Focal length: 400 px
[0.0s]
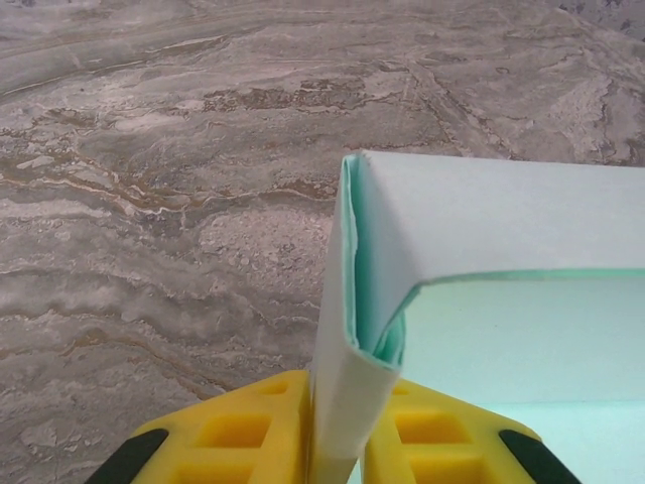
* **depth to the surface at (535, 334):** 5 in
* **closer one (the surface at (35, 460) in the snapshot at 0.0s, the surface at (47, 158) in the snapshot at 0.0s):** The surface at (35, 460) in the snapshot at 0.0s
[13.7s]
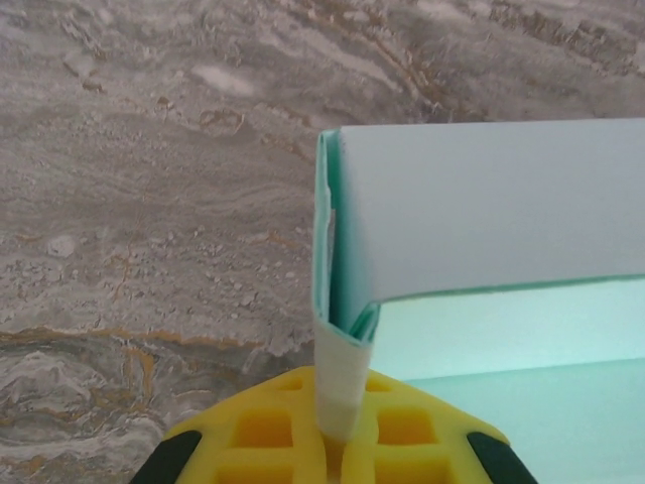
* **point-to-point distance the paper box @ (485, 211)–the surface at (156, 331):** 6 in
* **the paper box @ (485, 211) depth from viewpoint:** 2 in
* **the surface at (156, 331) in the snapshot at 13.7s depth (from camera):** 7 in
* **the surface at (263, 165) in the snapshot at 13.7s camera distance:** 8 in
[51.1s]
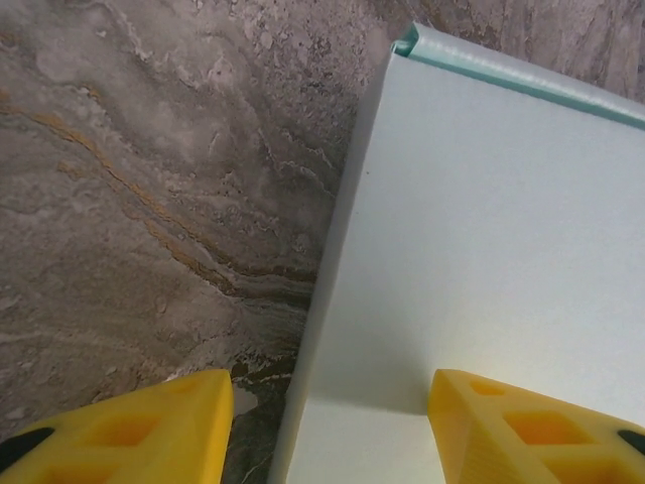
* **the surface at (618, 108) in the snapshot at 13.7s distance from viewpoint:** 11 in
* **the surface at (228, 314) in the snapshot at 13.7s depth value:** 7 in
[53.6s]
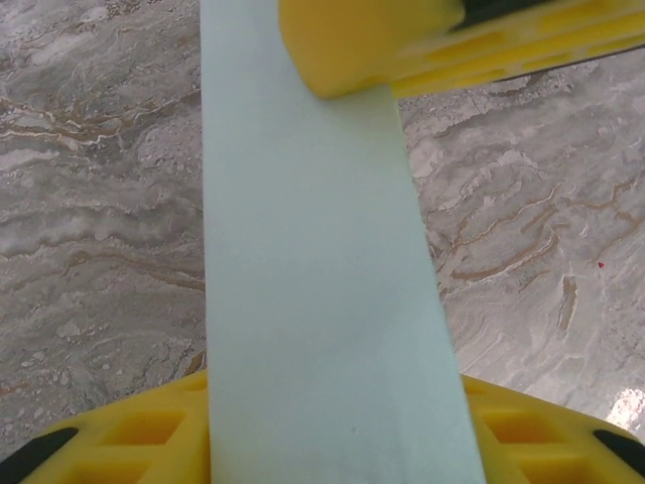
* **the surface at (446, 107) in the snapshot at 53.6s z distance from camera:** 8 in
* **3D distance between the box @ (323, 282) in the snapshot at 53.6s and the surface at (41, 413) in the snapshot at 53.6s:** 7 in
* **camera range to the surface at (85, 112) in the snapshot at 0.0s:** 9 in
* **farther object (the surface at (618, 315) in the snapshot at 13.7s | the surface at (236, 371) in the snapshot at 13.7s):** The surface at (236, 371) in the snapshot at 13.7s
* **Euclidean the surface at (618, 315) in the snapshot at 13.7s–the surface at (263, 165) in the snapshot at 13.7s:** 6 in
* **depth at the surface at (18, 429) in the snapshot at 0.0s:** 5 in
